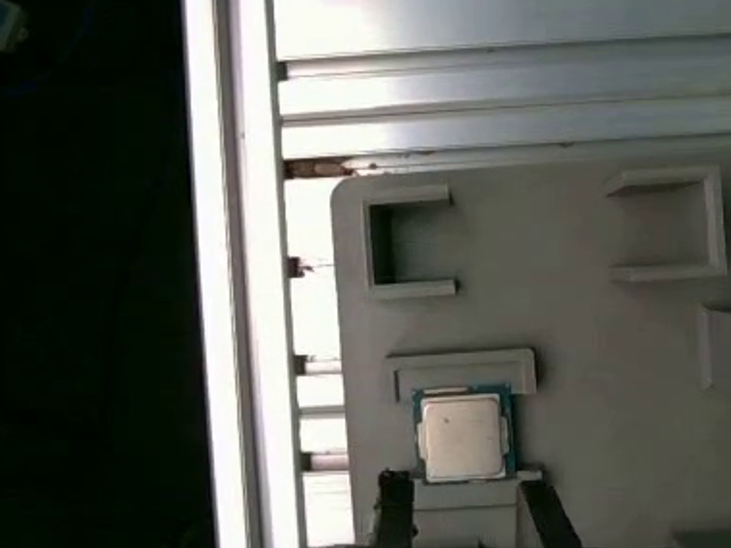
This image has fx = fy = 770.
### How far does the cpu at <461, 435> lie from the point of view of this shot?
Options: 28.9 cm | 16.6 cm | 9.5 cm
28.9 cm

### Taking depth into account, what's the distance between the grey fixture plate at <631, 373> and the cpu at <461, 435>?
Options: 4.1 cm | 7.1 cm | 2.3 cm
7.1 cm

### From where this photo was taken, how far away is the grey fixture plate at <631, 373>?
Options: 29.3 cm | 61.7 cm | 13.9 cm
29.3 cm

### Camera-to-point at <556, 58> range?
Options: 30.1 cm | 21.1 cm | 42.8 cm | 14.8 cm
30.1 cm

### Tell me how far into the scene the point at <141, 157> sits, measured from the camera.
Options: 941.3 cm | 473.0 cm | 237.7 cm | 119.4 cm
119.4 cm

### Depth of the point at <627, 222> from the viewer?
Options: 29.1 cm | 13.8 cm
29.1 cm

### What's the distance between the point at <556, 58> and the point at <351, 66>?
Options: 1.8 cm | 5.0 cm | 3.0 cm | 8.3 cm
8.3 cm

